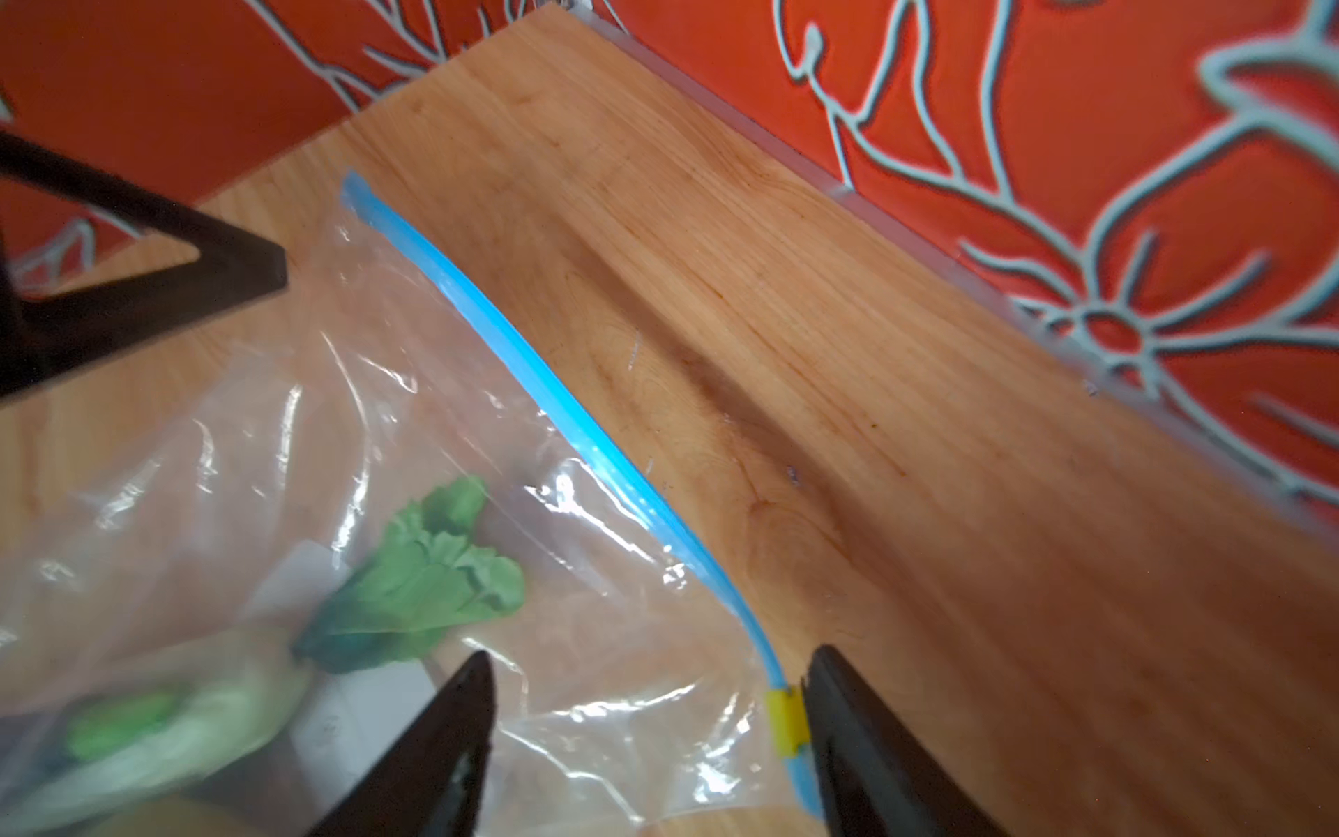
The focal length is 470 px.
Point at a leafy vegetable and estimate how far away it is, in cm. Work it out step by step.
Pixel: (435, 573)
Edge pixels: (378, 545), (430, 650)
Apparent size = √((430 − 378)² + (650 − 545)²) = 117 px
Physical size ≈ 5.0 cm
Distance = focal length × physical size / apparent size = 470 × 5.0 / 117 = 20.1 cm
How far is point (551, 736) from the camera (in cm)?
18.4
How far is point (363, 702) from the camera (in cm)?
19.5
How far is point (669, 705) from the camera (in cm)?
18.3
